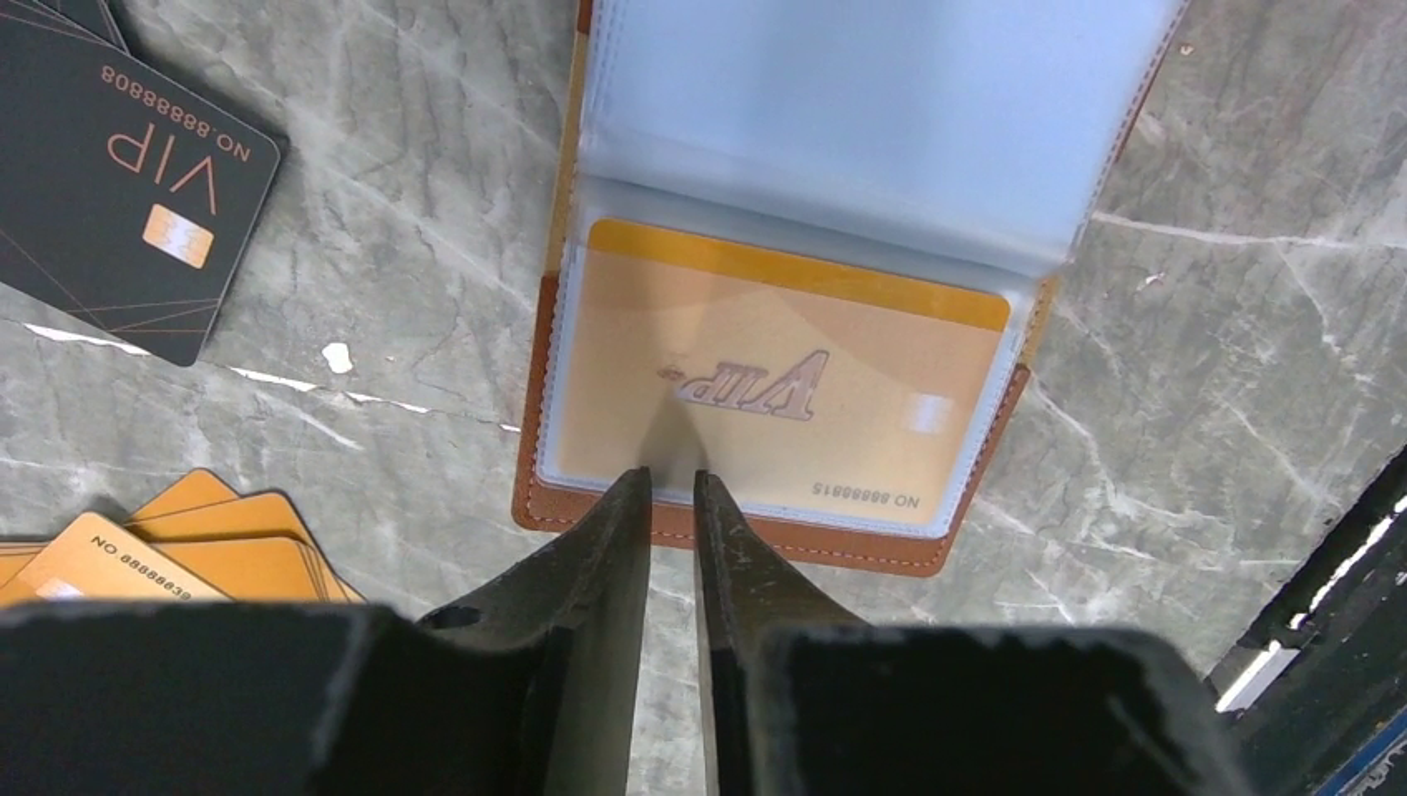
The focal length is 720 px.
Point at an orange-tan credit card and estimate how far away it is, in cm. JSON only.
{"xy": [778, 368], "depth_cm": 14.5}
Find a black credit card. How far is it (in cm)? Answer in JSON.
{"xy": [138, 169], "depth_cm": 12.9}
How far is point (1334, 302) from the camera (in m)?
0.160
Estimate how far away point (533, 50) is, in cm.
12.8
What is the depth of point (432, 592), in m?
0.185
